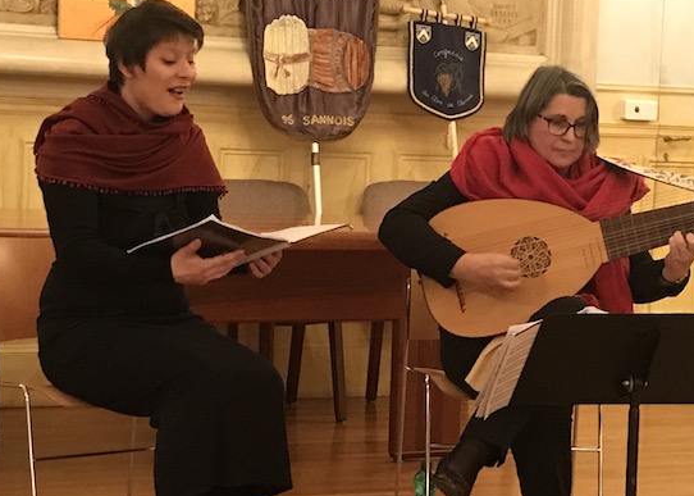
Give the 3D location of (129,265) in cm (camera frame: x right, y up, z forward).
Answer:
(-42, -3, 249)

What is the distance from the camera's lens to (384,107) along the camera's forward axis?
5299 mm

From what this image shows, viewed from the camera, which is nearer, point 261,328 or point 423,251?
point 423,251

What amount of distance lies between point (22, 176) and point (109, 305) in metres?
2.48

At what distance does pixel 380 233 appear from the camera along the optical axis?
2.98m

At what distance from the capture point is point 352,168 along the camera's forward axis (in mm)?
5258

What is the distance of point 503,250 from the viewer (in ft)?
9.32

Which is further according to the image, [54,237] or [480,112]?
[480,112]

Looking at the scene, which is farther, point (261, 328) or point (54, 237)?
point (261, 328)

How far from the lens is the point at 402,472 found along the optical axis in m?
3.90

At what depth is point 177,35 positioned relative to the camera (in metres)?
2.59

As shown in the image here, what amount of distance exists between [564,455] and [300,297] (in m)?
1.16

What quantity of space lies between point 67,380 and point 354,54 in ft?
9.09

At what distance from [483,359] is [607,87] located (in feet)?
10.1

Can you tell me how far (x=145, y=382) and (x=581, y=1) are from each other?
3.47 metres

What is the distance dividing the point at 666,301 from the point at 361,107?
5.56 feet

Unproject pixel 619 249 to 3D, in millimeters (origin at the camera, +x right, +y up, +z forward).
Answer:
(592, -3, 2748)

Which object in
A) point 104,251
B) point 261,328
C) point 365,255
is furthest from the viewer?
point 261,328

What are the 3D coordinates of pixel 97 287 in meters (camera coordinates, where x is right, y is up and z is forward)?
(-0.50, -0.08, 2.57)

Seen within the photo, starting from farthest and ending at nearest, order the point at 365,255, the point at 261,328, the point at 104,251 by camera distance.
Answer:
the point at 261,328 > the point at 365,255 > the point at 104,251

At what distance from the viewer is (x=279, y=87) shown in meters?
5.01

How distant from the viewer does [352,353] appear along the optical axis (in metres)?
5.32

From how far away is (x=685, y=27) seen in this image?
218 inches
